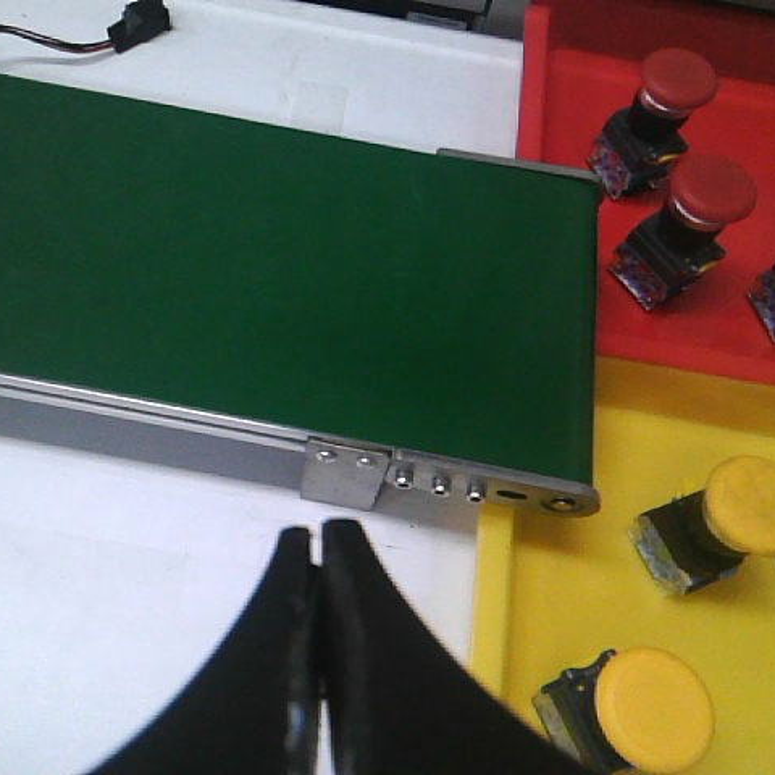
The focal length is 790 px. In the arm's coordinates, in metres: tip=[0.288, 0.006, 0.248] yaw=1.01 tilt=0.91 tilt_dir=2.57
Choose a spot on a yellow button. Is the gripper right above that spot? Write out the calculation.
Yellow button: at (758, 507)
Going straight down, the gripper lands at: (330, 756)
Gap right in the picture ≈ 0.159 m
Gap up in the picture ≈ 0.069 m
Picture right, in the arm's axes = (cos(yaw), sin(yaw)) = (cos(1.01), sin(1.01)) = (0.532, 0.847)
Picture up, in the arm's axes = (-sin(yaw), cos(yaw)) = (-0.847, 0.532)
Move = gap right × picture right + gap up × picture up = 0.159 × (0.532, 0.847) + 0.069 × (-0.847, 0.532) = (0.026, 0.171) m
Goal = tip + move = (0.288, 0.006) + (0.026, 0.171) = (0.314, 0.177) m
Distance to move = √(0.026² + 0.171²) = 0.173 m
Lined up (within 0.02 m)? 0.173 ≥ 0.02, so no
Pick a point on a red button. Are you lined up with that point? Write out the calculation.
Red button: at (678, 79)
Going straight down, the gripper lands at: (330, 756)
Gap right in the picture ≈ 0.181 m
Gap up in the picture ≈ 0.284 m
Picture right, in the arm's axes = (cos(yaw), sin(yaw)) = (cos(1.01), sin(1.01)) = (0.532, 0.847)
Picture up, in the arm's axes = (-sin(yaw), cos(yaw)) = (-0.847, 0.532)
Move = gap right × picture right + gap up × picture up = 0.181 × (0.532, 0.847) + 0.284 × (-0.847, 0.532) = (-0.144, 0.304) m
Goal = tip + move = (0.288, 0.006) + (-0.144, 0.304) = (0.144, 0.310) m
Distance to move = √((-0.144)² + 0.304²) = 0.336 m
Lined up (within 0.02 m)? 0.336 ≥ 0.02, so no
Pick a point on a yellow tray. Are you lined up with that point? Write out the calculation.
Yellow tray: at (567, 590)
Going straight down, the gripper lands at: (330, 756)
Gap right in the picture ≈ 0.106 m
Gap up in the picture ≈ 0.061 m
Picture right, in the arm's axes = (cos(yaw), sin(yaw)) = (cos(1.01), sin(1.01)) = (0.532, 0.847)
Picture up, in the arm's axes = (-sin(yaw), cos(yaw)) = (-0.847, 0.532)
Move = gap right × picture right + gap up × picture up = 0.106 × (0.532, 0.847) + 0.061 × (-0.847, 0.532) = (0.005, 0.122) m
Goal = tip + move = (0.288, 0.006) + (0.005, 0.122) = (0.293, 0.128) m
Distance to move = √(0.005² + 0.122²) = 0.122 m
Lined up (within 0.02 m)? 0.122 ≥ 0.02, so no
